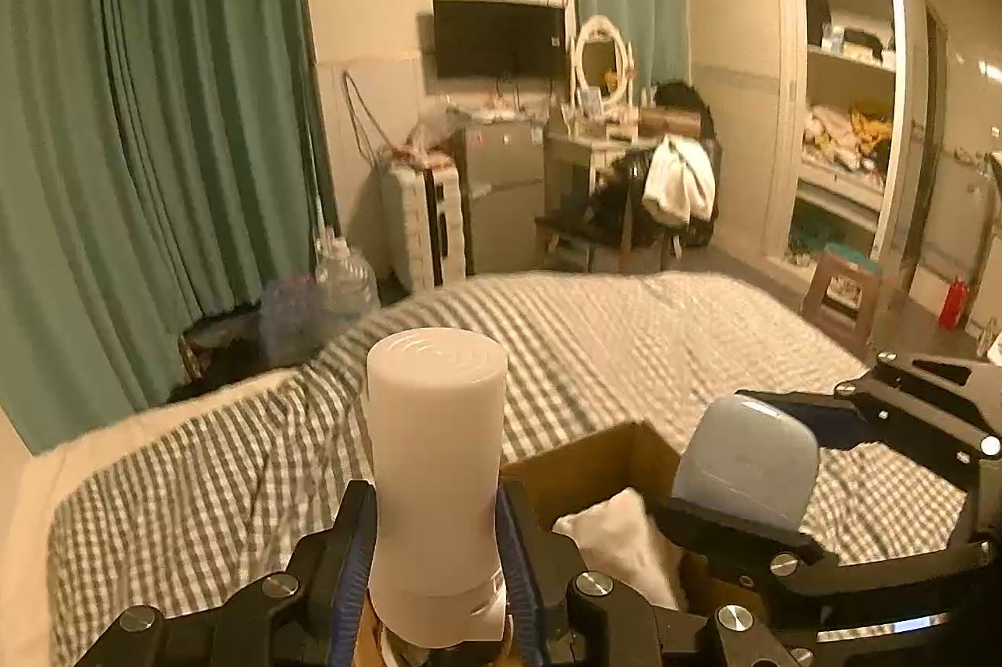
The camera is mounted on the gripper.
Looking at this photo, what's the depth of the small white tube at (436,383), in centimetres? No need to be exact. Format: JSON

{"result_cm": 10}

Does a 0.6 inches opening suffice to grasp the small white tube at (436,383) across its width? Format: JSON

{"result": false}

